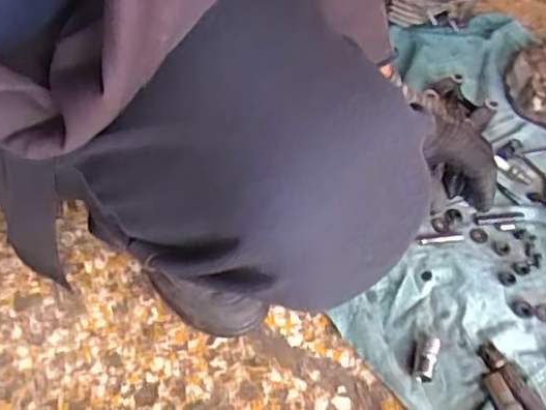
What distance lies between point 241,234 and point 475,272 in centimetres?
46.0

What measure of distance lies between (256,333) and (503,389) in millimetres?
227

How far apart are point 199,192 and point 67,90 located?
0.067 meters

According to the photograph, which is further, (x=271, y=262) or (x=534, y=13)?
(x=534, y=13)

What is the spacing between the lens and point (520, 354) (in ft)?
2.005

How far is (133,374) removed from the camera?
57.3cm

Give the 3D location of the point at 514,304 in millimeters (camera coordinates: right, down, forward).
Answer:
(242, 100, 644)

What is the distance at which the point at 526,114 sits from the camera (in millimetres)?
808

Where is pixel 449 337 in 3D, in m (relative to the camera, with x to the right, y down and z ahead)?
(0.169, 0.126, 0.615)

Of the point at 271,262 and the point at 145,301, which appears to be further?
the point at 145,301

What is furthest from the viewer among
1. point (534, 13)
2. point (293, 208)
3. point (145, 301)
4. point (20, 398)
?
point (534, 13)

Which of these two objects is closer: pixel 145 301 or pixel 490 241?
pixel 145 301

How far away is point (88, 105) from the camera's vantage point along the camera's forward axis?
243 mm

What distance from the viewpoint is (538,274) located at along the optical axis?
67.2 cm

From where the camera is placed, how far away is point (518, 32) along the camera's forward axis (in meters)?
0.903

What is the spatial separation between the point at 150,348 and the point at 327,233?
377 millimetres

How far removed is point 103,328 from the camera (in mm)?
599

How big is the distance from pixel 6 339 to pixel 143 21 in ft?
1.483

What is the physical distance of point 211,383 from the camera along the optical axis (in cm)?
57.2

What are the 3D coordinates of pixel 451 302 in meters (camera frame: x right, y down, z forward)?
(0.177, 0.097, 0.636)

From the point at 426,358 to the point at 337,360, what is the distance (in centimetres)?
8.0

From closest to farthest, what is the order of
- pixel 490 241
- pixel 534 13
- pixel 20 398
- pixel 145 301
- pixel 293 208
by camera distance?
pixel 293 208, pixel 20 398, pixel 145 301, pixel 490 241, pixel 534 13

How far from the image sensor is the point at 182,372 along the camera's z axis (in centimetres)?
57.7
